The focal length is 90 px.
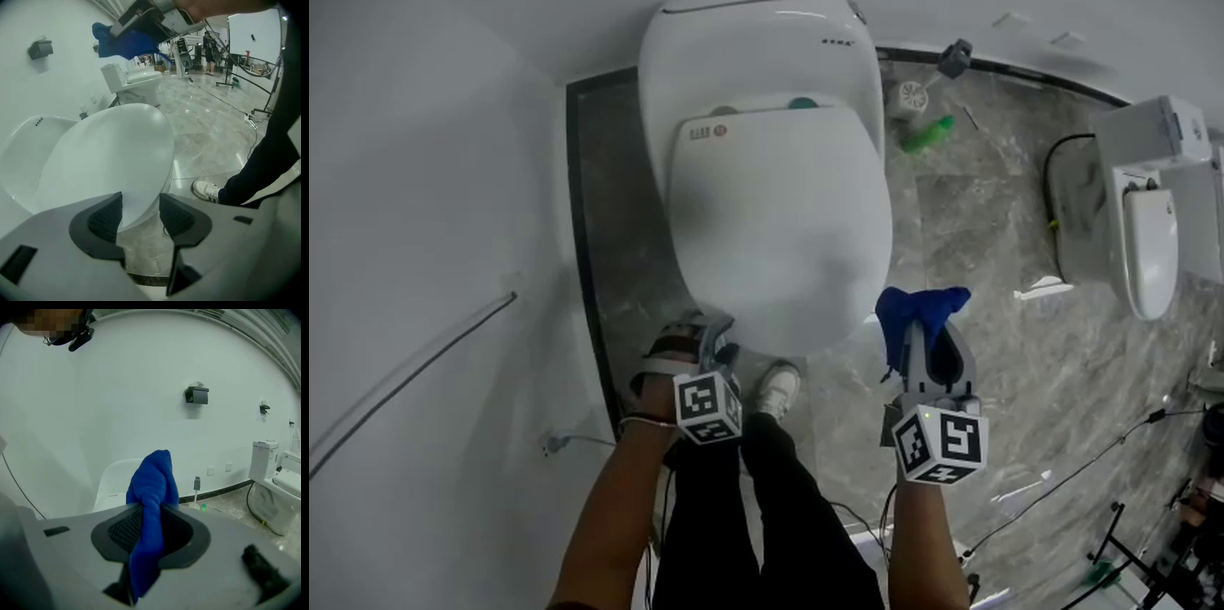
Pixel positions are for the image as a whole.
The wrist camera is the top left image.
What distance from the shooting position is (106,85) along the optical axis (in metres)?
1.215

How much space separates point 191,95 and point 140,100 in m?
0.843

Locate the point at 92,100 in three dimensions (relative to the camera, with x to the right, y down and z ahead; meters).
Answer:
(-0.720, -0.645, 0.894)

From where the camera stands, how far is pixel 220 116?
86.2 cm

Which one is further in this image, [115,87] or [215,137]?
[115,87]

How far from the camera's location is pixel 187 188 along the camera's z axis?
0.528 meters

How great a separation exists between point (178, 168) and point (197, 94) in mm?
1378

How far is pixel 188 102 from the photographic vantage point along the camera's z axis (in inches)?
45.01

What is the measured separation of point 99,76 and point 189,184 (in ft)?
5.779

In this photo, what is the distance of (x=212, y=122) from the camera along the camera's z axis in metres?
0.825

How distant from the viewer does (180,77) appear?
82.23 inches

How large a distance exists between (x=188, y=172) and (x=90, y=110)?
1.193 metres

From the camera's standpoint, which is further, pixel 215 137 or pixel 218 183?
pixel 215 137

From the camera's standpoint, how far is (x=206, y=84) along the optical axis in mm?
1568

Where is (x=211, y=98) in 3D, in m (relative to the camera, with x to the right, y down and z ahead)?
(0.981, -0.810, 1.146)

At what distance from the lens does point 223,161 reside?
1.880 ft

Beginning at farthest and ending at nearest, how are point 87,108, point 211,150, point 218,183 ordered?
point 87,108 → point 211,150 → point 218,183
